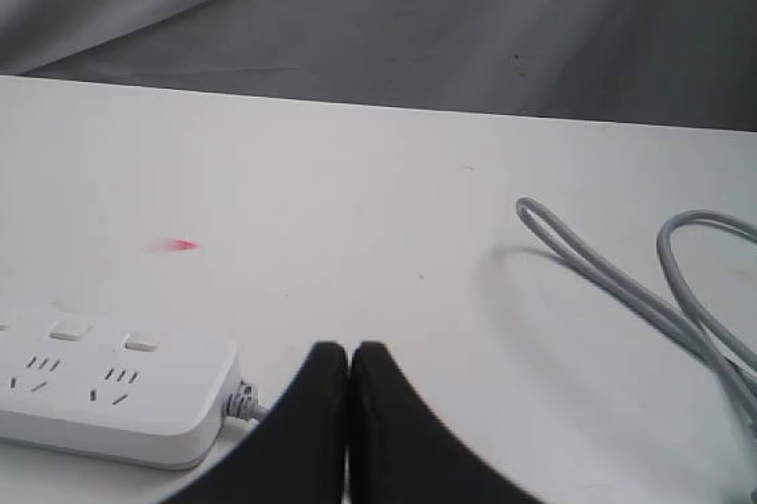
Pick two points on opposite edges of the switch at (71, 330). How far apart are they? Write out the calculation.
Actual size ≈ 1.9 cm
Endpoints: (52, 330), (89, 330)
Size in pixels = 89 - 52 = 37 px
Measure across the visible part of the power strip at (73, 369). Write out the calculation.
Actual size ≈ 7.2 cm
Endpoints: (60, 449), (82, 317)
Size in pixels = sqrt((82 - 60)^2 + (449 - 317)^2) = 134 px
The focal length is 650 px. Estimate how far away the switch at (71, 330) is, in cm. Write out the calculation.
Depth = focal length * actual size / size in pixels = 650 * 1.9 / 37 = 33.4 cm
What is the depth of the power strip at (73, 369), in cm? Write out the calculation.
Depth = focal length * actual size / size in pixels = 650 * 7.2 / 134 = 34.9 cm
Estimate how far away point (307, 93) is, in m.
1.266
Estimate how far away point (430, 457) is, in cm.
7.7
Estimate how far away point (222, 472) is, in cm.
7.3
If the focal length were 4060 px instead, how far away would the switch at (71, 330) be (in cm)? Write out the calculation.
Depth = focal length * actual size / size in pixels = 4060 * 1.9 / 37 = 208.5 cm
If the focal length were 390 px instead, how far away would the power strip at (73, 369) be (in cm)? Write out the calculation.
Depth = focal length * actual size / size in pixels = 390 * 7.2 / 134 = 21.0 cm
